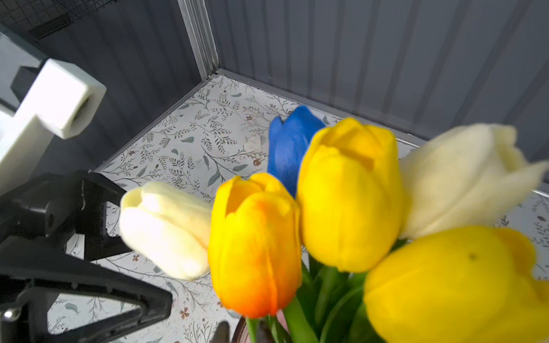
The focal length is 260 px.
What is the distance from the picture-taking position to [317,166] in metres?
0.08

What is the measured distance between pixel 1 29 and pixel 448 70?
494 mm

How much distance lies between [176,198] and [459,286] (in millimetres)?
88

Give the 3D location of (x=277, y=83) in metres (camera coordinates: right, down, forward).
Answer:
(0.003, -0.195, 0.648)

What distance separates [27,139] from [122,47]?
0.54m

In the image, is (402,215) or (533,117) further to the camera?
(533,117)

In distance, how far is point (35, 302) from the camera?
0.10m

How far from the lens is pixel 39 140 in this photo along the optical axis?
13.0 cm

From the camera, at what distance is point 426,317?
68 mm

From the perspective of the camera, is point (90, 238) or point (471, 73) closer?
point (90, 238)

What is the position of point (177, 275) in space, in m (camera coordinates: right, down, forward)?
(-0.040, 0.039, 0.101)

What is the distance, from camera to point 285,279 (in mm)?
77

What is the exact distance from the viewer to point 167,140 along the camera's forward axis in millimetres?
574

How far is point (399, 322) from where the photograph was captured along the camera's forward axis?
0.07 m

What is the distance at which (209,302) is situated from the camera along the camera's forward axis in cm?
35.4

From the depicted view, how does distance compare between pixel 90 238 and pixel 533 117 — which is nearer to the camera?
pixel 90 238

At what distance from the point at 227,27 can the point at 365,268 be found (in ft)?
2.21

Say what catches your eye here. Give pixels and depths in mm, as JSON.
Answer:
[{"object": "blue tulip", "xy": [286, 143], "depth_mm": 107}, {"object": "yellow flowers", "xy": [348, 196], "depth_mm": 75}, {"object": "white tulip", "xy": [166, 228], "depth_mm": 92}]
